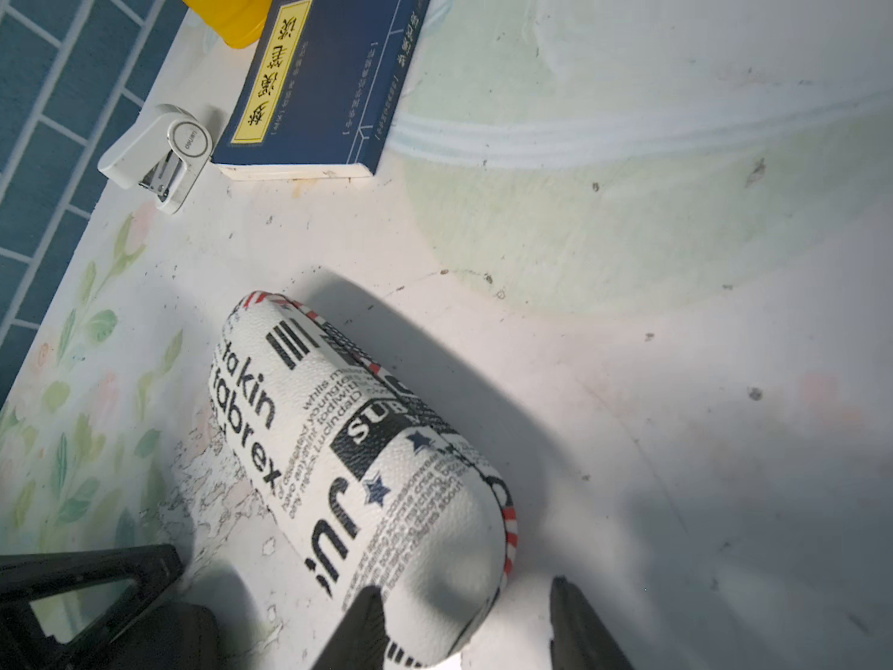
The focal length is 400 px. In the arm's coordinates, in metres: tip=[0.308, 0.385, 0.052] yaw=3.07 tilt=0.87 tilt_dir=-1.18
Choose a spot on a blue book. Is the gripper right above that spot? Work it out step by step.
Blue book: pixel (321, 82)
Going straight down, the gripper lands at: (497, 586)
Gap right in the image ≈ -0.104 m
Gap up in the image ≈ 0.230 m
Image right, in the arm's axes = (cos(yaw), sin(yaw)) = (cos(3.07), sin(3.07)) = (-0.997, 0.072)
Image up, in the arm's axes = (-sin(yaw), cos(yaw)) = (-0.072, -0.997)
Move = gap right × image right + gap up × image up = -0.104 × (-0.997, 0.072) + 0.230 × (-0.072, -0.997) = (0.087, -0.237) m
New position = tip + move = (0.308, 0.385) + (0.087, -0.237) = (0.395, 0.148) m
Length of the move = √(0.087² + (-0.237)²) = 0.252 m
Lined up (within 0.02 m)? 0.252 ≥ 0.02, so no
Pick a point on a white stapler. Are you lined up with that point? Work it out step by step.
White stapler: pixel (160, 156)
Going straight down, the gripper lands at: (497, 586)
Gap right in the image ≈ -0.245 m
Gap up in the image ≈ 0.233 m
Image right, in the arm's axes = (cos(yaw), sin(yaw)) = (cos(3.07), sin(3.07)) = (-0.997, 0.072)
Image up, in the arm's axes = (-sin(yaw), cos(yaw)) = (-0.072, -0.997)
Move = gap right × image right + gap up × image up = -0.245 × (-0.997, 0.072) + 0.233 × (-0.072, -0.997) = (0.227, -0.250) m
New position = tip + move = (0.308, 0.385) + (0.227, -0.250) = (0.535, 0.135) m
Length of the move = √(0.227² + (-0.250)²) = 0.338 m
Lined up (within 0.02 m)? 0.338 ≥ 0.02, so no
